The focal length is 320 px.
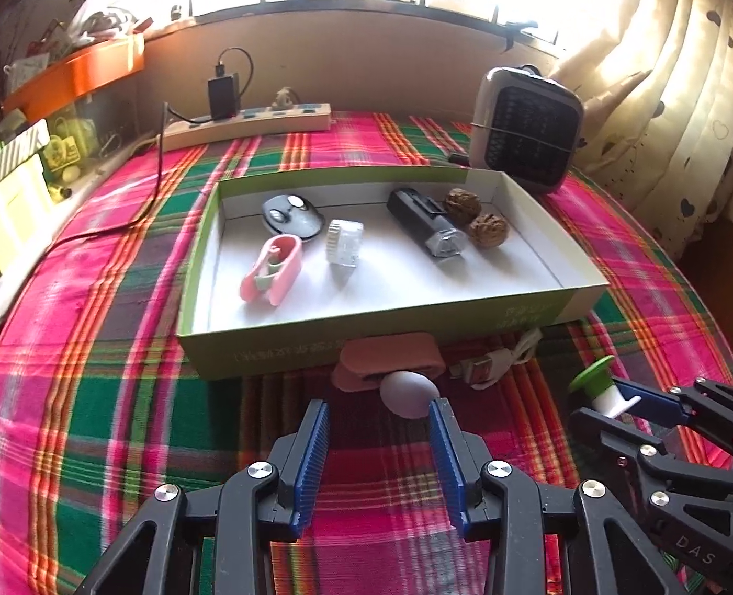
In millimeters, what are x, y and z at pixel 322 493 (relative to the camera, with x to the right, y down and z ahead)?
(-19, 78, 112)

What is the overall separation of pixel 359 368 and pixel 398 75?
21.94 inches

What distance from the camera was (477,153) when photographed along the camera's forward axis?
11.89 inches

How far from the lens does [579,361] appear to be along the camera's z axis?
0.544 feet

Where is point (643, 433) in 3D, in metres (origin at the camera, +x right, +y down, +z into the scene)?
(0.122, 0.057, 0.093)

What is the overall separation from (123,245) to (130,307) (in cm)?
8.2

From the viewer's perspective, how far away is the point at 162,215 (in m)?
0.241

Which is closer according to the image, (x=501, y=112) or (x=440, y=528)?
(x=440, y=528)

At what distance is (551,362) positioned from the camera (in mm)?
164

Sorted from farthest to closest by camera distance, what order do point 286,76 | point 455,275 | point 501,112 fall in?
point 286,76 → point 501,112 → point 455,275

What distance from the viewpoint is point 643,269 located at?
25.3cm

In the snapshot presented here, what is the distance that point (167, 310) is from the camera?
171mm

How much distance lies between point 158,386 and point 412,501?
0.443 ft

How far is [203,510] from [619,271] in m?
0.346

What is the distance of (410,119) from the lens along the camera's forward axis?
0.479 metres

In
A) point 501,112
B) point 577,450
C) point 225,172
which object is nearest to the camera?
point 577,450

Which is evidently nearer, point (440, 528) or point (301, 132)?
point (440, 528)

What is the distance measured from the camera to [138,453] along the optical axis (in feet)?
0.366

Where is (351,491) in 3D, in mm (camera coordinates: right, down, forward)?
(-7, 78, 113)

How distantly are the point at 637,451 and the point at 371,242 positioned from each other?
0.660 ft

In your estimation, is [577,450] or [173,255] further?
[173,255]

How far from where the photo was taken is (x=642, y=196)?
525 mm

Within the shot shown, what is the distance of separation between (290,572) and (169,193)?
12.85 inches
